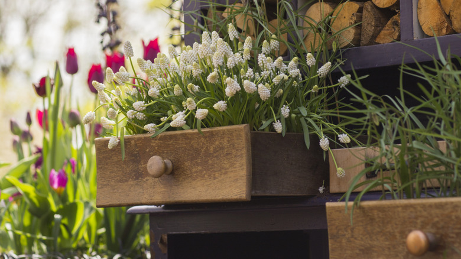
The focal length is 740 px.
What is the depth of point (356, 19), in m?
1.15
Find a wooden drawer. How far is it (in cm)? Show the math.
Location: (208, 167)
Opposite edges: (97, 172), (327, 162)
Span in the image = sqrt((327 - 97)^2 + (172 - 162)^2) = 230 px
Real span ≈ 32.2 cm
Distance from the camera = focal length * real span / span in the image = 740 * 32.2 / 230 = 103.6 cm
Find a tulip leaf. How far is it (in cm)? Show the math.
Location: (31, 197)
Opposite edges: (10, 175), (46, 213)
Span in the image = sqrt((46 - 10)^2 + (213 - 175)^2) = 52 px
Real span ≈ 11.1 cm
Distance from the camera = focal length * real span / span in the image = 740 * 11.1 / 52 = 158.0 cm
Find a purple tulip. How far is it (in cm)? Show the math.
Location: (95, 76)
Opposite edges: (92, 91), (97, 64)
Span in the image = sqrt((97 - 92)^2 + (91 - 64)^2) = 27 px
Real span ≈ 6.6 cm
Distance from the camera = focal length * real span / span in the image = 740 * 6.6 / 27 = 180.9 cm
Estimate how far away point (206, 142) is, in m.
1.02
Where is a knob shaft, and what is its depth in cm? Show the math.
Location: (420, 242)
Opposite edges: (406, 243), (437, 240)
Span in the image = sqrt((437 - 406)^2 + (243 - 240)^2) = 31 px
Real span ≈ 3.4 cm
Distance from the camera = focal length * real span / span in the image = 740 * 3.4 / 31 = 81.2 cm
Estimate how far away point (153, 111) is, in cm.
107.1
